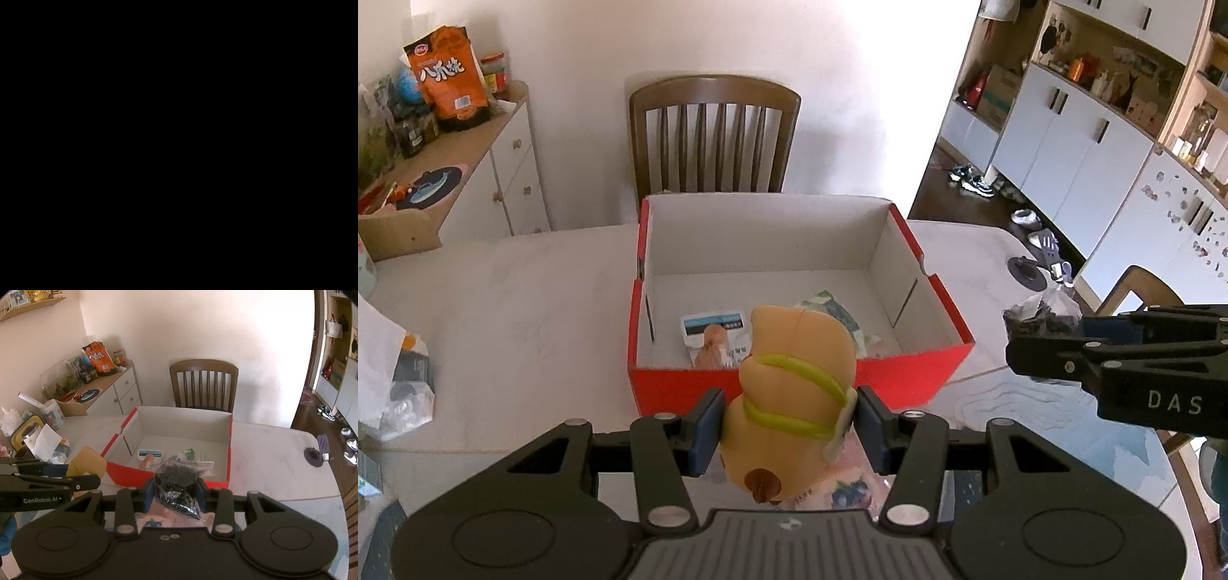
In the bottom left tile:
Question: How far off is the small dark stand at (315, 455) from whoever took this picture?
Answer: About 39.8 centimeters

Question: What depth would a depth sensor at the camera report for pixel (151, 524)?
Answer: About 29.3 centimeters

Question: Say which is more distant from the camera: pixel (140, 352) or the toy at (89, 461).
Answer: Pixel (140, 352)

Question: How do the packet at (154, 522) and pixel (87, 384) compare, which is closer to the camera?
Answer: The packet at (154, 522)

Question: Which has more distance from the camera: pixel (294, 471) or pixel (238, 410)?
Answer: Pixel (238, 410)

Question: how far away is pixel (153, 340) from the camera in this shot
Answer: About 95.9 centimeters

